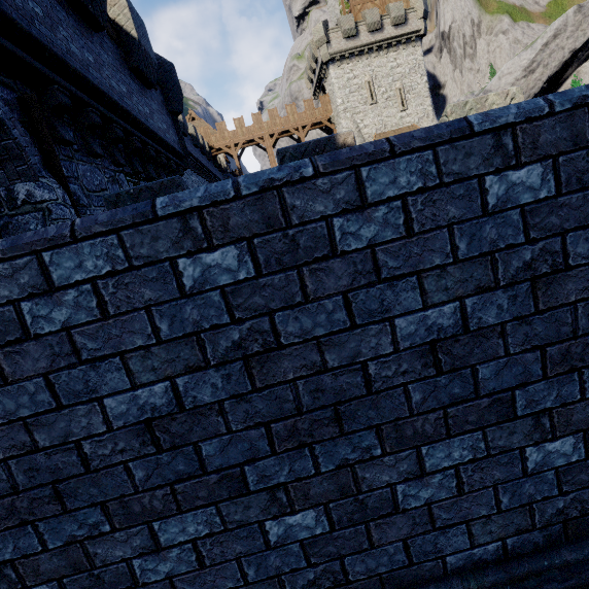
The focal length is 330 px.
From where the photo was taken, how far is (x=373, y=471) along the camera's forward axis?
5.96ft

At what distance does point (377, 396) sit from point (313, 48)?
4232 cm

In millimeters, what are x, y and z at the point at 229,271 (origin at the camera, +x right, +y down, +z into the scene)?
(-309, -112, 1570)

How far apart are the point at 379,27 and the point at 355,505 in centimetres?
4185

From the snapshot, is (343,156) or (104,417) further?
(104,417)

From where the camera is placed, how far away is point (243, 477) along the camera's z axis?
5.85ft

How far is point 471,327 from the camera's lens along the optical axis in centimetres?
168

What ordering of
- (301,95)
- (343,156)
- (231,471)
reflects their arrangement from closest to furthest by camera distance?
(343,156) < (231,471) < (301,95)

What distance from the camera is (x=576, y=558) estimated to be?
1.92 metres

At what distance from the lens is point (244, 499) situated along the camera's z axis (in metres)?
1.81

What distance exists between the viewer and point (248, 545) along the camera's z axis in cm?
187

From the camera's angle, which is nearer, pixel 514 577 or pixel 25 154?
pixel 514 577

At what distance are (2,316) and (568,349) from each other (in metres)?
2.83

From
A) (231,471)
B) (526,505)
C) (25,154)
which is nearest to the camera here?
(231,471)

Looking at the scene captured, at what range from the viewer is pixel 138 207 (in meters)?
1.52

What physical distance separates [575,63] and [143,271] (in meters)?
50.2

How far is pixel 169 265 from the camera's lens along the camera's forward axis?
155 cm

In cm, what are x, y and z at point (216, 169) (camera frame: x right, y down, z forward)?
(-986, -1598, 4183)

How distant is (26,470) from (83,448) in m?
0.31

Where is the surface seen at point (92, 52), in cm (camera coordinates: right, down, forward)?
(-422, -507, 685)

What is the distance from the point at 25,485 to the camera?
173cm

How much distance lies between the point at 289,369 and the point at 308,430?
1.18ft

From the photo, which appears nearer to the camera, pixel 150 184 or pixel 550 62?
pixel 150 184
